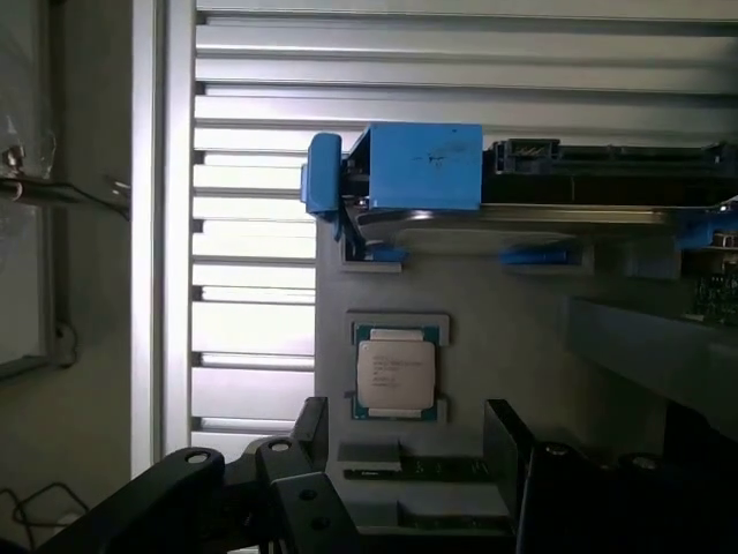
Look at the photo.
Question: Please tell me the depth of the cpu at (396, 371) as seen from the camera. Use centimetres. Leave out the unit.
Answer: 24.7

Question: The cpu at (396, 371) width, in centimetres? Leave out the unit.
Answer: 4.3

